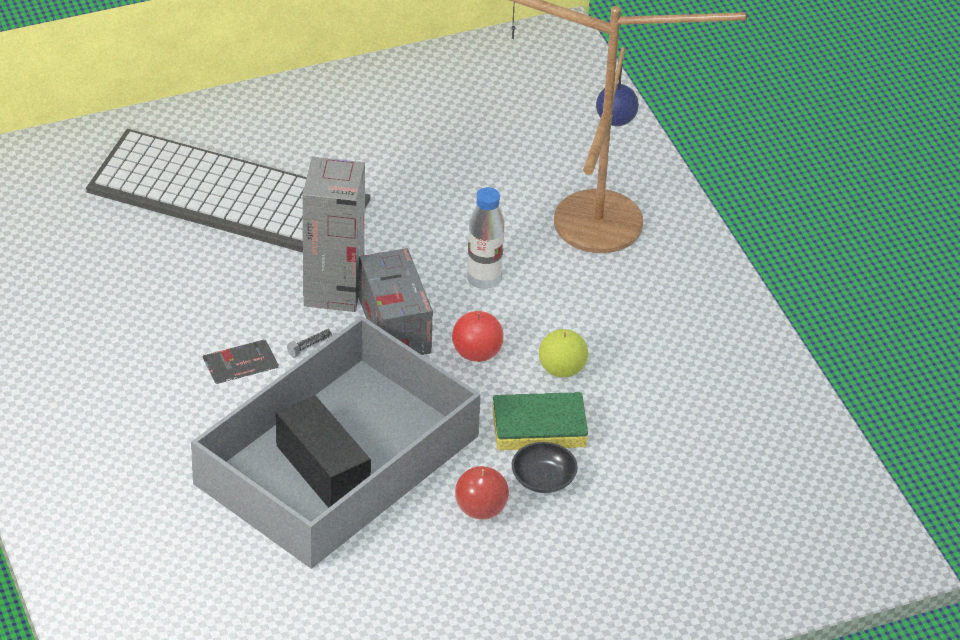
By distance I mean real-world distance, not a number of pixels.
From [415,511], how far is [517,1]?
662 mm

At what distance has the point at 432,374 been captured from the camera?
12.315ft

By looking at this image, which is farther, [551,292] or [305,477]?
[551,292]

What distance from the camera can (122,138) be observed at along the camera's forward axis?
13.529 ft

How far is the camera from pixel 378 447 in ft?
12.275

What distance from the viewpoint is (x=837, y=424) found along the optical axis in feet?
12.469

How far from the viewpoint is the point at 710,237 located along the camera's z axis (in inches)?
159.11

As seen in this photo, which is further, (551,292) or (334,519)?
(551,292)

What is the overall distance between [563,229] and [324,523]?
65.0cm

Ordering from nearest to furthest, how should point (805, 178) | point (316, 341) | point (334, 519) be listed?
point (334, 519) < point (316, 341) < point (805, 178)

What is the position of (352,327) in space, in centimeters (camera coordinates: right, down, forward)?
(-16.0, 0.9, 379.0)

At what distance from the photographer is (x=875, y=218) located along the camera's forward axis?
5.154m

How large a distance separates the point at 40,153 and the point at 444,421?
2.590 ft

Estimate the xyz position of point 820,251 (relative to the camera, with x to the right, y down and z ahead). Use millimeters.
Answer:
(573, -115, 5090)

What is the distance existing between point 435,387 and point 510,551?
0.253m

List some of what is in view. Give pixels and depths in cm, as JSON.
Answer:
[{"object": "bowl", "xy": [544, 467], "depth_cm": 372.5}, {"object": "card", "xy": [240, 361], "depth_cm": 384.4}]

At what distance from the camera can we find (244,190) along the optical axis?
4.052m

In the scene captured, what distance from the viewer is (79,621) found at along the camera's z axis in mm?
3530
